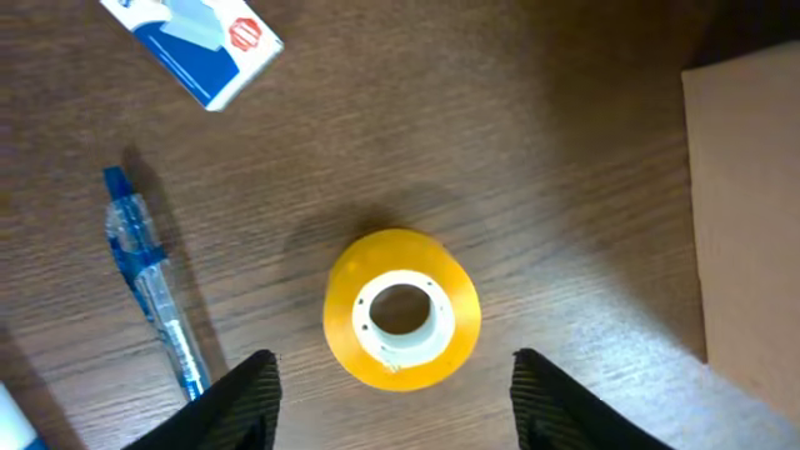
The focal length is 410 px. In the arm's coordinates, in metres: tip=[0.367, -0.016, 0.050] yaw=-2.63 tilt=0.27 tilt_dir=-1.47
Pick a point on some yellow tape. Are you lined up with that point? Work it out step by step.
Yellow tape: at (400, 310)
Spot straight below the gripper: (383, 300)
Error right in the image: about 0.007 m
Error up in the image: about -0.012 m
Image right, in the arm's axes = (cos(yaw), sin(yaw)) = (cos(-2.63), sin(-2.63)) = (-0.872, -0.490)
Image up, in the arm's axes = (-sin(yaw), cos(yaw)) = (0.490, -0.872)
Move = error right * image right + error up * image up = 0.007 * (-0.872, -0.490) + (-0.012) * (0.490, -0.872) = (-0.012, 0.007) m
New position = tip + move = (0.367, -0.016) + (-0.012, 0.007) = (0.355, -0.009) m
Distance to move = sqrt((-0.012)^2 + 0.007^2) = 0.014 m
Lined up (within 0.02 m)? 0.014 < 0.02, so yes
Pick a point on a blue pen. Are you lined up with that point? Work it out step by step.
Blue pen: at (156, 300)
Spot straight below the gripper: (383, 300)
Error right in the image: about -0.076 m
Error up in the image: about -0.001 m
Image right, in the arm's axes = (cos(yaw), sin(yaw)) = (cos(-2.63), sin(-2.63)) = (-0.872, -0.490)
Image up, in the arm's axes = (-sin(yaw), cos(yaw)) = (0.490, -0.872)
Move = error right * image right + error up * image up = -0.076 * (-0.872, -0.490) + (-0.001) * (0.490, -0.872) = (0.066, 0.038) m
New position = tip + move = (0.367, -0.016) + (0.066, 0.038) = (0.433, 0.022) m
Distance to move = sqrt(0.066^2 + 0.038^2) = 0.076 m
Lined up (within 0.02 m)? 0.076 >= 0.02, so no
